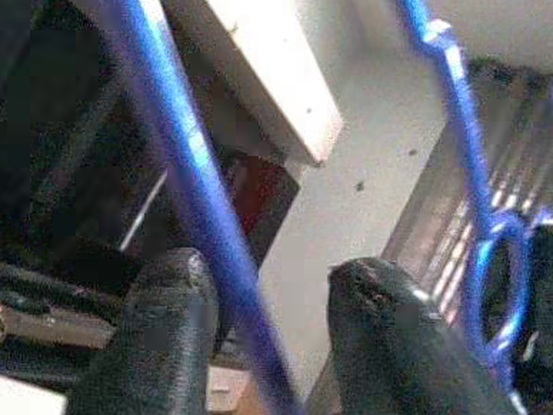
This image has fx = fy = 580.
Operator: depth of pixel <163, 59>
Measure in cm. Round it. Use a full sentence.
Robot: From the viewpoint of this photo, pixel <163, 59> is 8cm away.
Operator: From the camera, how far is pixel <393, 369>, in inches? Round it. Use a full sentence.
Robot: In this image, the depth of pixel <393, 369> is roughly 3in.
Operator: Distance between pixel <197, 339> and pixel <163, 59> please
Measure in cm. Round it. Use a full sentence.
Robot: The real-world distance between pixel <197, 339> and pixel <163, 59> is approximately 4cm.
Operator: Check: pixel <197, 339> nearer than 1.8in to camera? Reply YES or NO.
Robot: NO
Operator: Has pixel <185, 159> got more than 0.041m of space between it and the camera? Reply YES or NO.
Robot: YES
